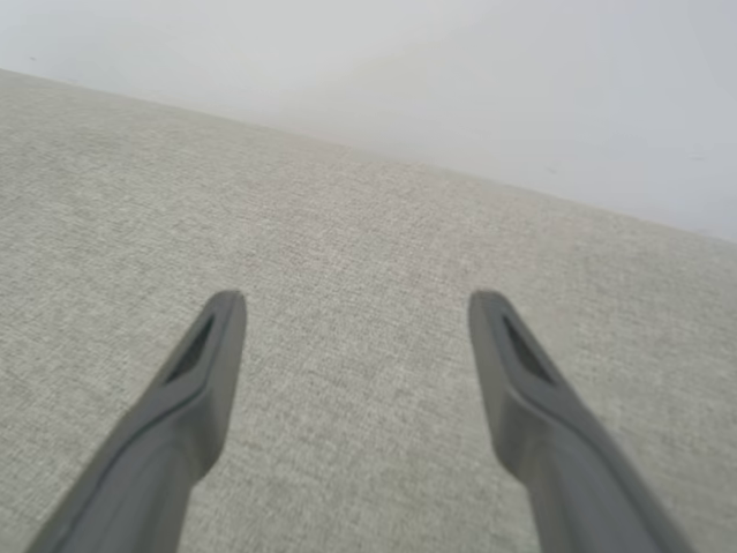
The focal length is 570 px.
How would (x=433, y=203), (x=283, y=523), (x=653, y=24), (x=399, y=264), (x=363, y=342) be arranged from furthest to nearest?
1. (x=653, y=24)
2. (x=433, y=203)
3. (x=399, y=264)
4. (x=363, y=342)
5. (x=283, y=523)

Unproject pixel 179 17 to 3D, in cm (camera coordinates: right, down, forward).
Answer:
(-19.5, -26.7, 56.9)

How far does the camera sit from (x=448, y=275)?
232mm

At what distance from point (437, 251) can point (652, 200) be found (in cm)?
32.1

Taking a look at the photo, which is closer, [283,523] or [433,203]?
[283,523]

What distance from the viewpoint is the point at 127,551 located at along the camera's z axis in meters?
0.065

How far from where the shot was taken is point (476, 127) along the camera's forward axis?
50.9 centimetres

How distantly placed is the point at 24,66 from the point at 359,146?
46.3 centimetres

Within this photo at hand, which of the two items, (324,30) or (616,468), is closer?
(616,468)

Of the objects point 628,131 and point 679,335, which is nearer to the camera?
point 679,335

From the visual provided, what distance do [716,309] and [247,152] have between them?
9.83 inches

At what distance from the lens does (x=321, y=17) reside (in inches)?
20.17

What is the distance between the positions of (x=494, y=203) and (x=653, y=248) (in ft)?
0.266

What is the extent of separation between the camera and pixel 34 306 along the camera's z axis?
0.193 m

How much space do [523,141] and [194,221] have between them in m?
0.344

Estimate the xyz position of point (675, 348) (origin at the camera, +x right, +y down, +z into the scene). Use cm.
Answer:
(11.3, 2.6, 20.8)

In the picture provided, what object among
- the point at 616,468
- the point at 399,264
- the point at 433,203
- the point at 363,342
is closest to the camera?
the point at 616,468

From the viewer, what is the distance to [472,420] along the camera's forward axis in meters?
0.169

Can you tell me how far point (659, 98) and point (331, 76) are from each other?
0.934 ft

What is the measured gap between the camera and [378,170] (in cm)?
32.8

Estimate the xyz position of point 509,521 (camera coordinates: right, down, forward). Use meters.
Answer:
(0.036, 0.062, 0.143)

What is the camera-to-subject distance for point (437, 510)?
0.144 m

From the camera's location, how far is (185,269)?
217 millimetres
